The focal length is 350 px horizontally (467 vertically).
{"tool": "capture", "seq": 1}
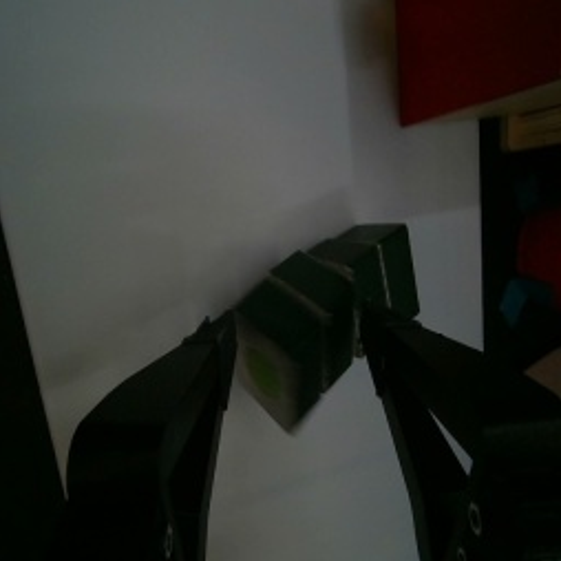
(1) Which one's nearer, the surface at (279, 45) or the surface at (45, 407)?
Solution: surface at (45, 407)
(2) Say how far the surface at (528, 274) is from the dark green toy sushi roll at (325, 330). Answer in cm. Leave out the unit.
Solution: 21.9
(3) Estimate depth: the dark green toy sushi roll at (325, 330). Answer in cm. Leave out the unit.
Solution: 14.9
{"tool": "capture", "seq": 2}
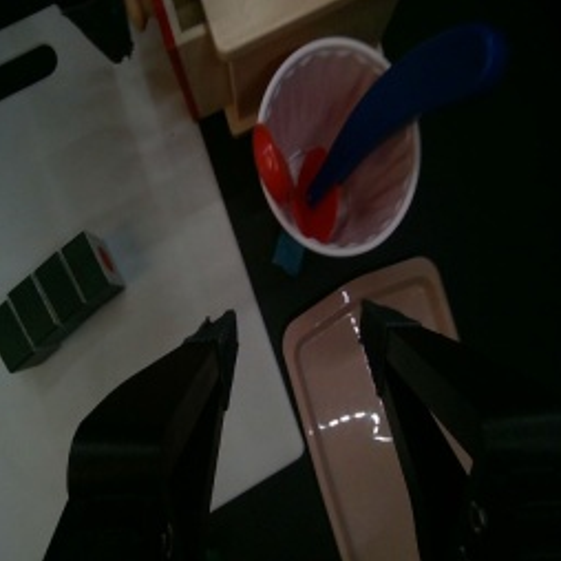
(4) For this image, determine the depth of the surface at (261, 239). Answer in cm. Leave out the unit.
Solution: 32.0
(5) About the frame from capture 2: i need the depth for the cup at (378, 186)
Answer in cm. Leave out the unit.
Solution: 27.0
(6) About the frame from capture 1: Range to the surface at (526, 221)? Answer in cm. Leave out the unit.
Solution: 27.0
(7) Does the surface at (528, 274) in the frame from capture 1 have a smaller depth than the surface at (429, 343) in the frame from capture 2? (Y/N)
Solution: N.
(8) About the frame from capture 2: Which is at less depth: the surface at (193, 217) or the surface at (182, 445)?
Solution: surface at (182, 445)
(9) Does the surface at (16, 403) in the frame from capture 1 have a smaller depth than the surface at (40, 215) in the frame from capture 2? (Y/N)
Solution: Y.
